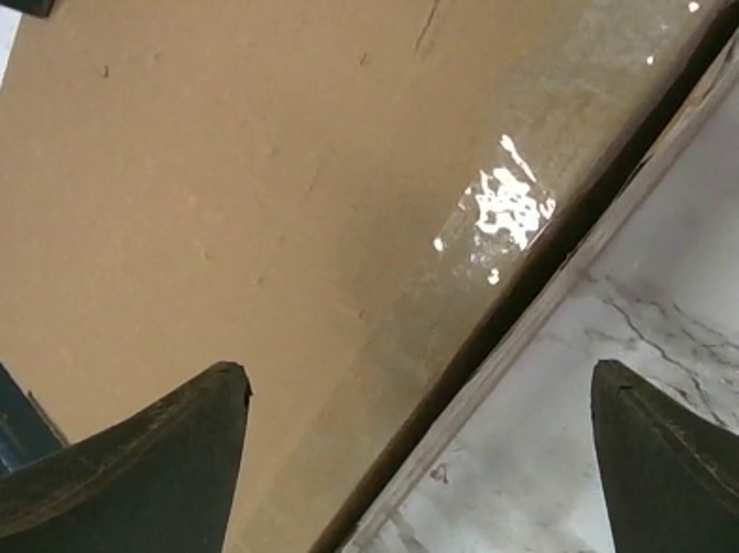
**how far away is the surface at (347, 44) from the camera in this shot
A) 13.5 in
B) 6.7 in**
B

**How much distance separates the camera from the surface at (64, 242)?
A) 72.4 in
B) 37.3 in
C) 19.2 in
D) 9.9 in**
D

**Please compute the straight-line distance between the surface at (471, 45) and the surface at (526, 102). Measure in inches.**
0.7 in

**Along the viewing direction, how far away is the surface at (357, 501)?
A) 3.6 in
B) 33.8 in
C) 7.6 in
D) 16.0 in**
C

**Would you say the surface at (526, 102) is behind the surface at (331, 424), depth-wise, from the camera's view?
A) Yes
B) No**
B

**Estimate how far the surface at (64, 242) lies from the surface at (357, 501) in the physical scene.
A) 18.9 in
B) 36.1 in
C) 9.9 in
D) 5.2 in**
D

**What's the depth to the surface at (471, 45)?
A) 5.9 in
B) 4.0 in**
A

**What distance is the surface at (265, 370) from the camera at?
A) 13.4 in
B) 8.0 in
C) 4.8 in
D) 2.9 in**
B

